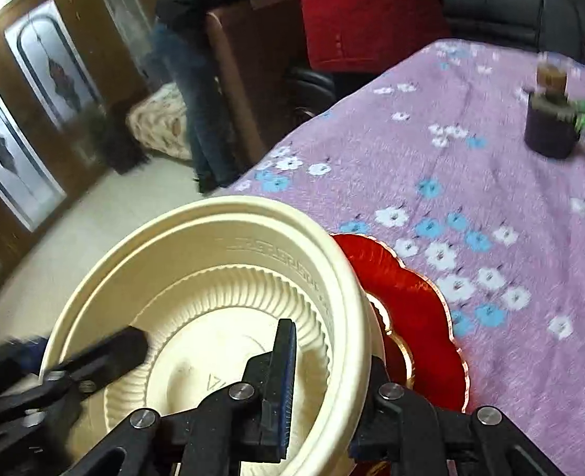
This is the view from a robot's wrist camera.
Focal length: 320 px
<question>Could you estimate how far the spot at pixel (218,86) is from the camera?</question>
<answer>124.6 cm.</answer>
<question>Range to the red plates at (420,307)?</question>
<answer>15.7 cm.</answer>
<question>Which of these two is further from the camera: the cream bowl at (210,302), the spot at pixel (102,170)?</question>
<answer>The spot at pixel (102,170).</answer>
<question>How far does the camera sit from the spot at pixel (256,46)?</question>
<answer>111.2 cm.</answer>
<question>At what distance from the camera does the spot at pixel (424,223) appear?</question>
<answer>24.4 cm.</answer>
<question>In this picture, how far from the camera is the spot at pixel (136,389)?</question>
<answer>14.0 cm.</answer>
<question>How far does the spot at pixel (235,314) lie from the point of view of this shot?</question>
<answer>15.6 cm.</answer>
